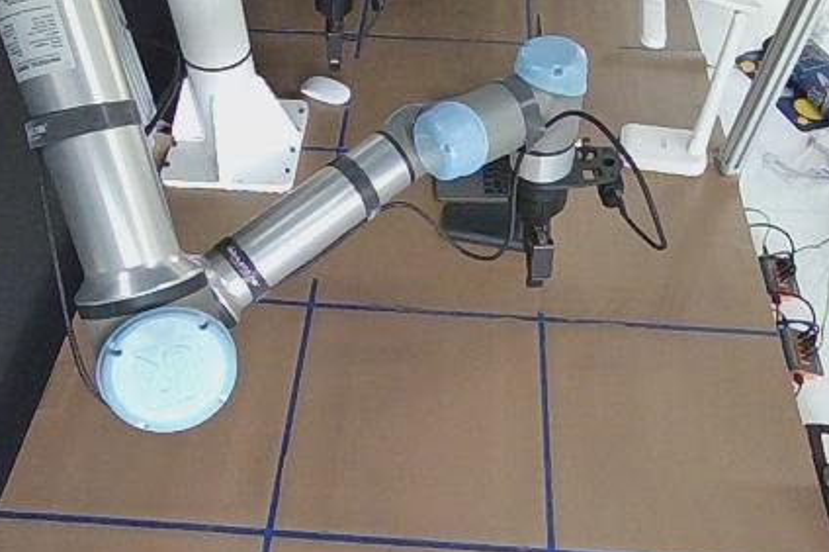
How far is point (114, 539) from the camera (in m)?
1.02
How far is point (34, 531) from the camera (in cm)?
102.5
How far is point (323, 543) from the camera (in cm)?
101.3
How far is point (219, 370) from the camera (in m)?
0.64
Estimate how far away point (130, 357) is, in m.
0.60
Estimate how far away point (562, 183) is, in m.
0.85
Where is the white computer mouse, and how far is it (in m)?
(325, 89), 1.565 m
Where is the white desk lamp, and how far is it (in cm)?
(644, 147), 145.3 cm
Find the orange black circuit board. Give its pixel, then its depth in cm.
(779, 271), 138.4 cm
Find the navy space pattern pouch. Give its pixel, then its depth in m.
(816, 91), 1.726 m
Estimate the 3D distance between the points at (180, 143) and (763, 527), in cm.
125.4
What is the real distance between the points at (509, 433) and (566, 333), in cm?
21.9
